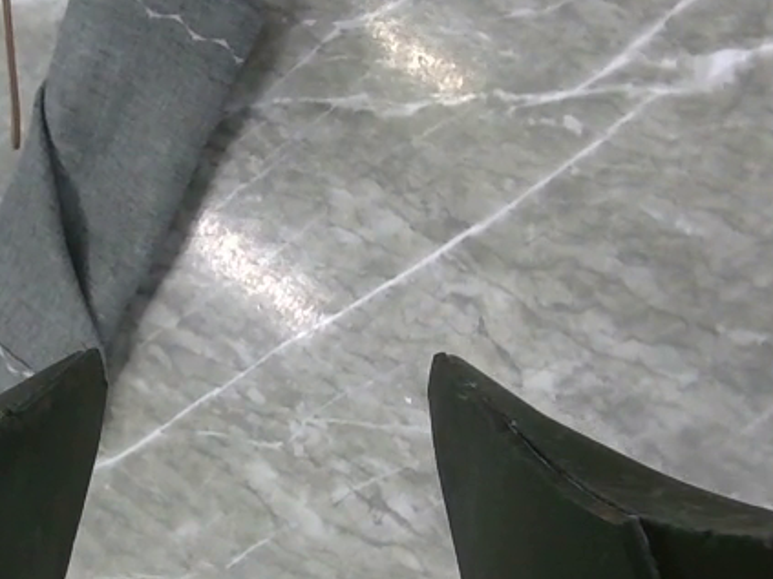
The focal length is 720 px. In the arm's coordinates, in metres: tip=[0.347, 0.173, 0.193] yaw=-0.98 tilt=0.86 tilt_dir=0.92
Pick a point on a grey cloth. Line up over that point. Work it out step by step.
Grey cloth: pixel (161, 22)
Where the gripper would land: (424, 294)
Gap right in the image ≈ -0.107 m
Gap up in the image ≈ 0.117 m
Image right, in the arm's axes = (cos(yaw), sin(yaw)) = (cos(-0.98), sin(-0.98)) = (0.557, -0.830)
Image up, in the arm's axes = (-sin(yaw), cos(yaw)) = (0.830, 0.557)
Move = gap right × image right + gap up × image up = -0.107 × (0.557, -0.830) + 0.117 × (0.830, 0.557) = (0.038, 0.154) m
Target = tip + move = (0.347, 0.173) + (0.038, 0.154) = (0.385, 0.327) m
Distance to move = √(0.038² + 0.154²) = 0.159 m
Already lined up (within 0.02 m)? 0.159 ≥ 0.02, so no
